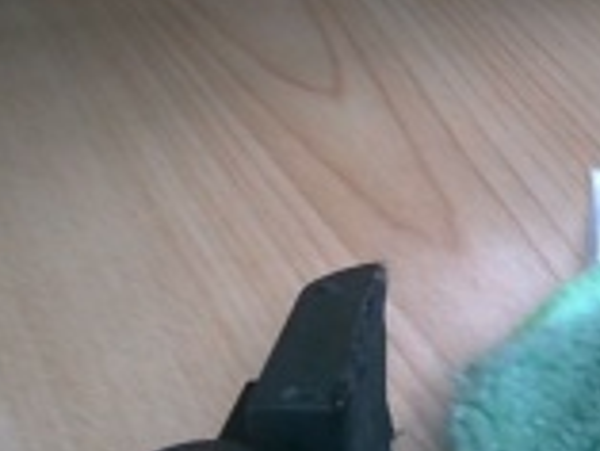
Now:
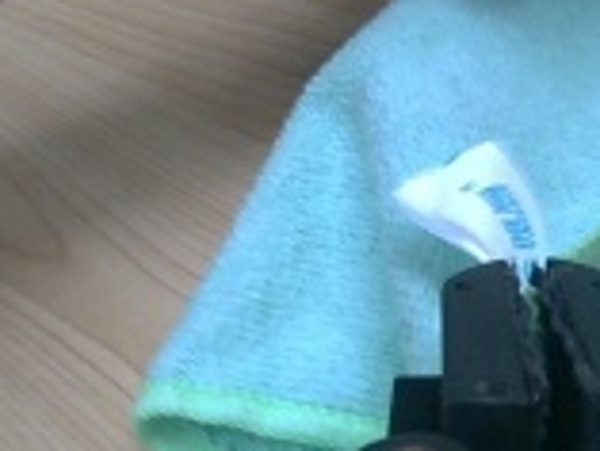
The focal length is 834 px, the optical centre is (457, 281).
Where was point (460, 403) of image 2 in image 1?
on the gripper
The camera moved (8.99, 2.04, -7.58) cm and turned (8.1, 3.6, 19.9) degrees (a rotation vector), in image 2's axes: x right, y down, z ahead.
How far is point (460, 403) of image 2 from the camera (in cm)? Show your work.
In image 1: it moves with the camera, so can't triangulate
Estimated depth ≈ 7.5 cm
